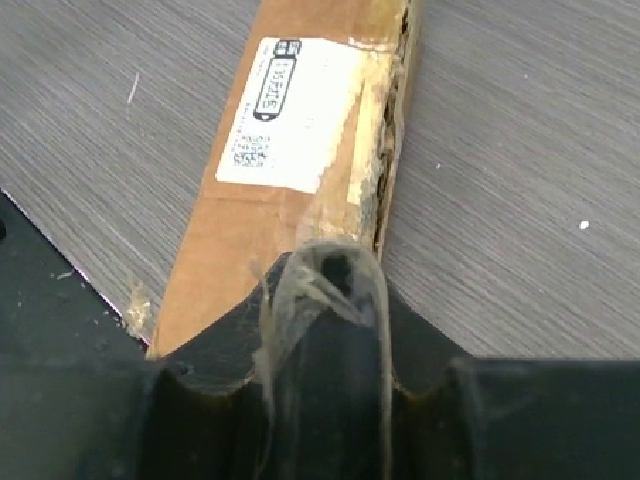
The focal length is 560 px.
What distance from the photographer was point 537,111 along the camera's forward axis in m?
0.30

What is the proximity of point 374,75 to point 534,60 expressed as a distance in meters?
0.13

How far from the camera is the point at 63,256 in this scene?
12.54 inches

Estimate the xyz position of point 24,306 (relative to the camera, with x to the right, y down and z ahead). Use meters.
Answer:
(-0.161, 0.036, 0.309)

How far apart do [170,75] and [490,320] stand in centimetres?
24.6

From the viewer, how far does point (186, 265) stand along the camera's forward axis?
0.722ft

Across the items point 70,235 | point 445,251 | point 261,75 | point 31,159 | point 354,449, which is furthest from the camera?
point 31,159

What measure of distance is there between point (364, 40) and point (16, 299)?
233mm

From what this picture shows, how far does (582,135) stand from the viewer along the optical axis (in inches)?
11.62

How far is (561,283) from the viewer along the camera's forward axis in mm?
268

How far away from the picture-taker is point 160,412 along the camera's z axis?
0.129ft

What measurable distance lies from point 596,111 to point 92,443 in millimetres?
326

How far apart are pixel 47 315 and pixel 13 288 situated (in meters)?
0.03

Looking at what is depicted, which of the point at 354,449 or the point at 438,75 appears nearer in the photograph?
the point at 354,449

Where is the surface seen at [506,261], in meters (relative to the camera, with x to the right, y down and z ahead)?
(0.094, 0.011, 0.277)

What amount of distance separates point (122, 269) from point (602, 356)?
24.8cm

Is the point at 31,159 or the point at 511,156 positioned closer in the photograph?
the point at 511,156

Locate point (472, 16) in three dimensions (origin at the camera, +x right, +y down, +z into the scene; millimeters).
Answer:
(95, -140, 335)

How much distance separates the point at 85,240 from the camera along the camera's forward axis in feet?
1.05

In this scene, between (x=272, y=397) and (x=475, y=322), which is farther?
(x=475, y=322)

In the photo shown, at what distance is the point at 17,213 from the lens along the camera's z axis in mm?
332

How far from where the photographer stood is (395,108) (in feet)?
0.81

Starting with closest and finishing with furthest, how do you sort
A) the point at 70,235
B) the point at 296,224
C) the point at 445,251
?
the point at 296,224 → the point at 445,251 → the point at 70,235
